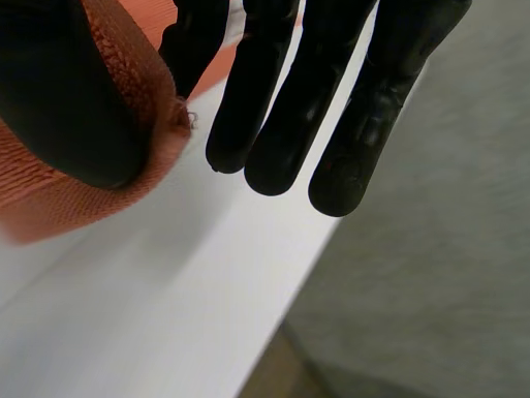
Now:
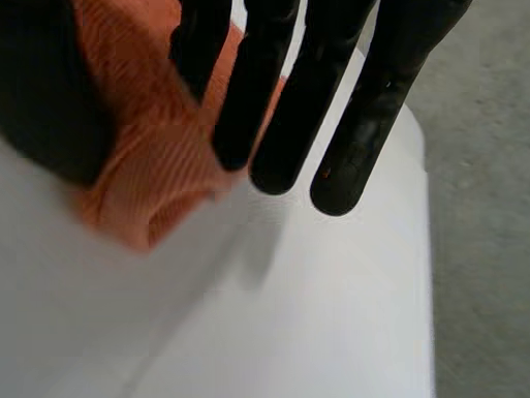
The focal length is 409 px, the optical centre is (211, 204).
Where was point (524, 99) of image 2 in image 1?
[523, 52]
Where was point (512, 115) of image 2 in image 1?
[509, 65]
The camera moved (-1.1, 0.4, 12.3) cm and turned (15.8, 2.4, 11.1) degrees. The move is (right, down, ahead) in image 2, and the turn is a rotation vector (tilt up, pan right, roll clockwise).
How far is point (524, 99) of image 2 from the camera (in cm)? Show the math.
In image 1: (523, 52)
Lens distortion: small
Corrected for the turn = (523, 52) rotated by (-15.8, -2.4, -11.1) degrees = (454, 124)
Shift in x = 454 − 524 = -70 px
Pixels from centre = 454 − 211 = 243 px
Depth = (focal length × move right − pixels from centre × move ahead) ÷ shift = (409 × (-1.1) − 243 × 12.3) ÷ (-70) = (-449.9 − 2988.9) ÷ (-70) = -3438.8 ÷ (-70) = 49.1 cm
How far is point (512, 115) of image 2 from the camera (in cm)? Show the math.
In image 1: (509, 65)
Lens distortion: small
Corrected for the turn = (509, 65) rotated by (-15.8, -2.4, -11.1) degrees = (446, 137)
Shift in x = 446 − 512 = -66 px
Pixels from centre = 446 − 211 = 235 px
Depth = (focal length × move right − pixels from centre × move ahead) ÷ shift = (409 × (-1.1) − 235 × 12.3) ÷ (-66) = (-449.9 − 2890.5) ÷ (-66) = -3340.4 ÷ (-66) = 50.6 cm
